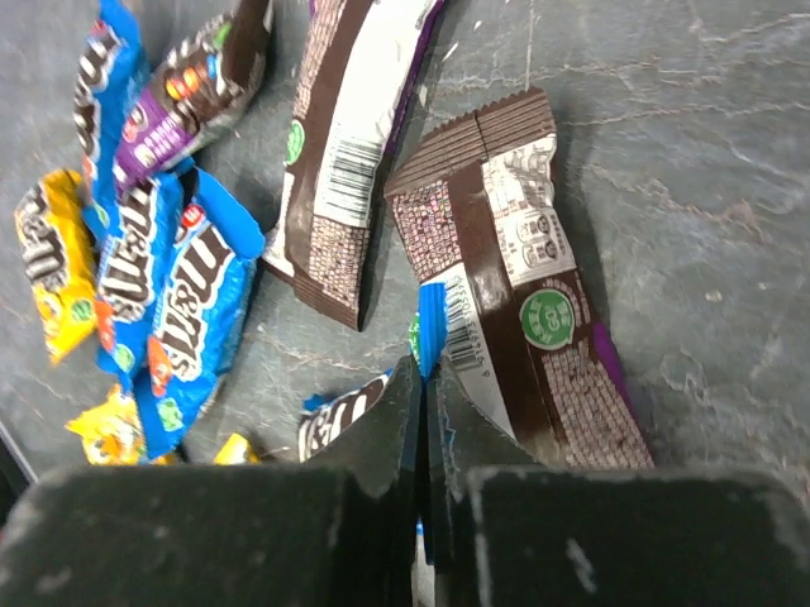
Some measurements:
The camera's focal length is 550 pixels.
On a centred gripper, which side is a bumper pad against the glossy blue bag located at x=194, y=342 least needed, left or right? right
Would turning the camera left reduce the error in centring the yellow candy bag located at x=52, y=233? yes
